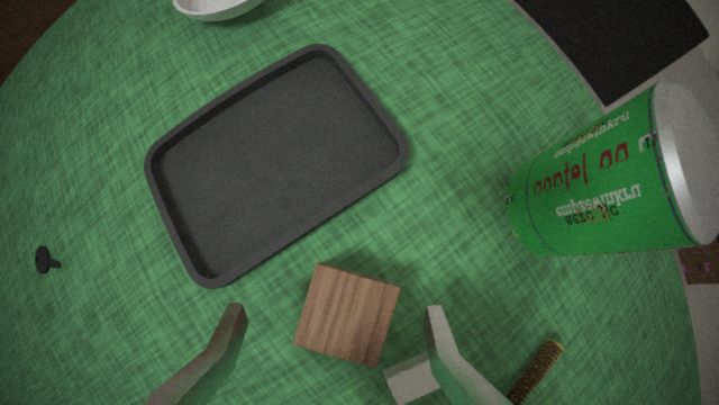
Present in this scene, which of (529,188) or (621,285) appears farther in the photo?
(621,285)

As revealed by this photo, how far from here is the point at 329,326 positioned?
123 mm

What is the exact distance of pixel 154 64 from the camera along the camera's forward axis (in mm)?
185

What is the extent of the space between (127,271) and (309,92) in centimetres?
17.1

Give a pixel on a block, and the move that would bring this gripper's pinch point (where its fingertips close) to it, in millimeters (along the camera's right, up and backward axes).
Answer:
[346,314], offset (5, -3, -13)

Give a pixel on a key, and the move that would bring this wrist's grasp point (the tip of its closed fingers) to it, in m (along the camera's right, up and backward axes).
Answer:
[45, 260], offset (-0.249, -0.003, -0.037)

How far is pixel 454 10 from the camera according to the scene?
20.5 cm

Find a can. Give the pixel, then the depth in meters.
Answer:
(622, 181), 0.080 meters

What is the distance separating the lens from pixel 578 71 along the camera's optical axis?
1.187 metres

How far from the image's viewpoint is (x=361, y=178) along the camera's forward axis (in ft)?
0.566

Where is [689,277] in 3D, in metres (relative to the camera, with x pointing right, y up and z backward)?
(1.985, -0.450, -0.988)

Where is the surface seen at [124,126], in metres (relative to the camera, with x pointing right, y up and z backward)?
(-0.178, 0.057, -0.175)

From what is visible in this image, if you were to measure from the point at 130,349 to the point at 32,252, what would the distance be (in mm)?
146

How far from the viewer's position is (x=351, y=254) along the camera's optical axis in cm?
16.8

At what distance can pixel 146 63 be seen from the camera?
0.608 feet

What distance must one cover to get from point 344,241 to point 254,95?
109mm

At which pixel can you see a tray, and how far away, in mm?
(271, 163), 172 mm

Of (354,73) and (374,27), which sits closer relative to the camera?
(354,73)

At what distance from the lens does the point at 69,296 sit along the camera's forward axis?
149 millimetres

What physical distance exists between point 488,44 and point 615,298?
0.738ft

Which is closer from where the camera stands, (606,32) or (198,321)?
(198,321)
